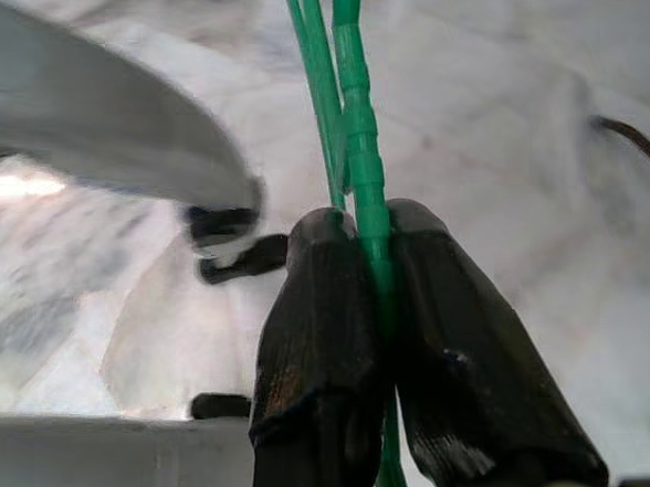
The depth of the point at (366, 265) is 7 cm.
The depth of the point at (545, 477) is 6 cm.
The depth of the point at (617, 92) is 94 cm.
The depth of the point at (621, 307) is 83 cm.
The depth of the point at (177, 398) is 77 cm.
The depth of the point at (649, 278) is 85 cm.
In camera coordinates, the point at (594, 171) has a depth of 89 cm.
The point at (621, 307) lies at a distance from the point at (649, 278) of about 8 cm.
